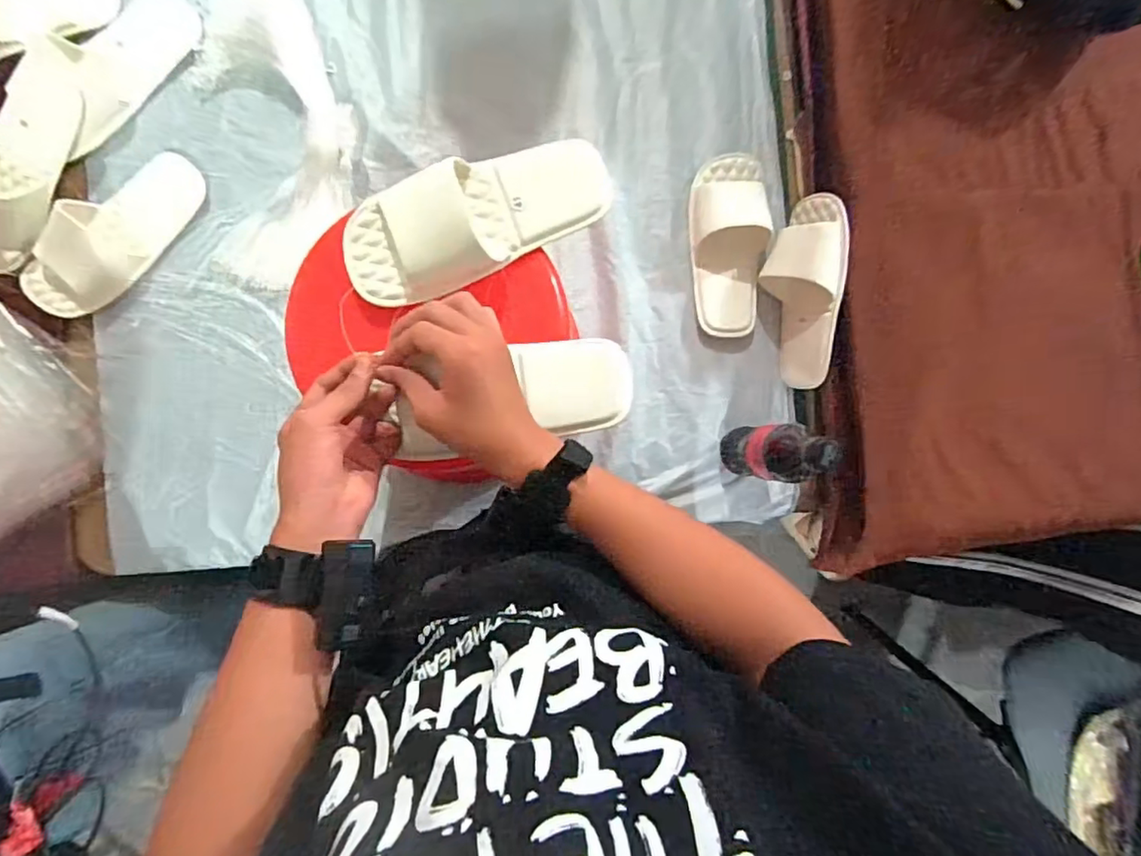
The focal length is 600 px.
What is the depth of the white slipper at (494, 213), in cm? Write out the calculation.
Opposite edges: (348, 275), (599, 151)
Physical size across the line of sight ≈ 23.3 cm
Apparent size = √((599 − 348)² + (275 − 151)²) = 280 px
Depth = focal length × physical size / apparent size = 600 × 23.3 / 280 = 49.9 cm
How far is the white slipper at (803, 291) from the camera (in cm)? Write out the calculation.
Opposite edges: (823, 192), (791, 389)
Physical size across the line of sight ≈ 24.8 cm
Apparent size = √((823 − 791)² + (389 − 192)²) = 200 px
Depth = focal length × physical size / apparent size = 600 × 24.8 / 200 = 74.4 cm
